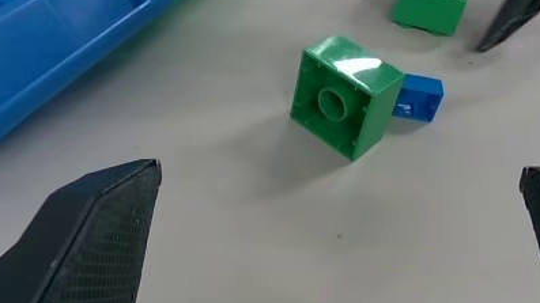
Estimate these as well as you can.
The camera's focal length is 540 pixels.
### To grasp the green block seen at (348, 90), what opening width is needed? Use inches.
1.5

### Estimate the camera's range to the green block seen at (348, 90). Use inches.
7.5

